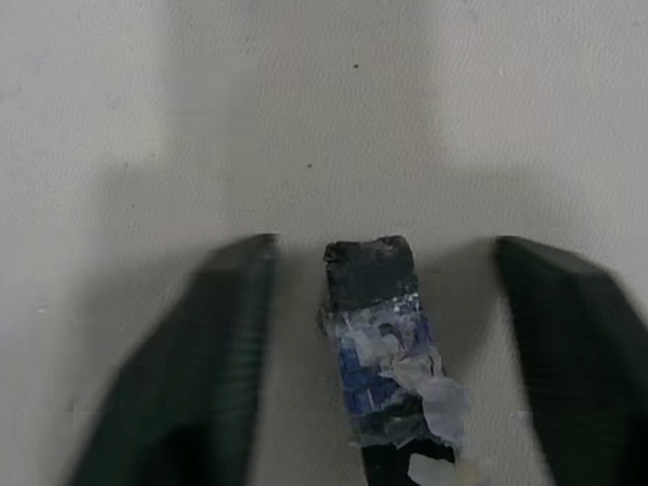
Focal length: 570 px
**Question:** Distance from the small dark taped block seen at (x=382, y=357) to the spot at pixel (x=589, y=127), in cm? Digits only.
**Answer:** 6.1

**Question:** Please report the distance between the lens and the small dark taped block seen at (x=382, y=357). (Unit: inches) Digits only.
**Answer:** 3.5

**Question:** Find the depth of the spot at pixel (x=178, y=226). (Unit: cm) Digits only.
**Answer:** 10.4

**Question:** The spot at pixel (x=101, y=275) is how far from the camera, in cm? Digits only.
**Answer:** 10.3

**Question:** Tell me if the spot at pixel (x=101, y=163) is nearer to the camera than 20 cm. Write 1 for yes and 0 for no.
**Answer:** 1

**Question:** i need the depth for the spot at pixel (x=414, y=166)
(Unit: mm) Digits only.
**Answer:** 106

